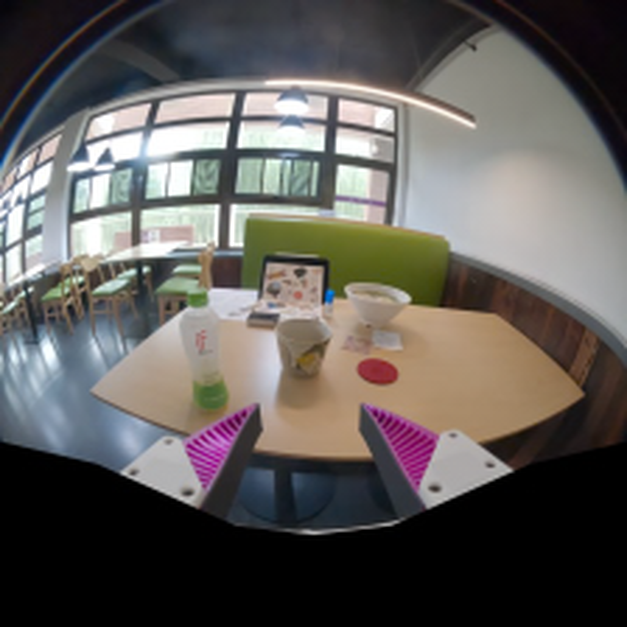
more distant of the spot at pixel (284, 152) / the spot at pixel (457, 228) - The spot at pixel (284, 152).
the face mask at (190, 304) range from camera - No face mask in view.
the white bowl at (376, 309) depth value - 0.65 m.
wooden tabletop pixel - (463, 373)
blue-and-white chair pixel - Not in view.
